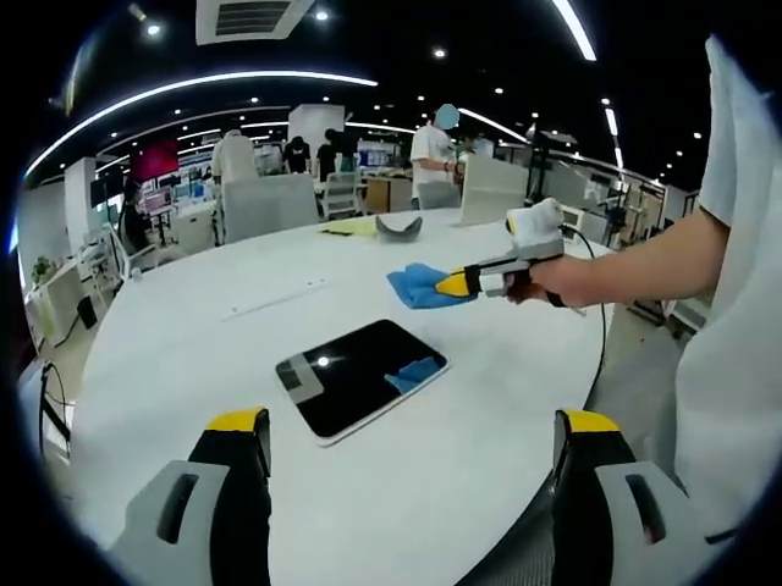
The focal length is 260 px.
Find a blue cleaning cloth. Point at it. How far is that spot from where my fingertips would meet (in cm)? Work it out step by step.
Where the fingertips would meet: at (401, 399), depth ≈ 12.4 cm
Blue cleaning cloth: at (413, 283), depth ≈ 37.1 cm
Ahead = object depth - fingertip depth = 37.1 - 12.4 = 24.7 cm
Right of the fingertips ≈ 1.2 cm
Down from the fingertips ≈ -7.3 cm
Total distance = sqrt(ahead^2 + right^2 + down^2) = sqrt(24.7^2 + 1.2^2 + (-7.3)^2) = 25.8 cm
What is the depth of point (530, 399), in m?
0.336
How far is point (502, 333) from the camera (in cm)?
48.0
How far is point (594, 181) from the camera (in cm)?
428.2
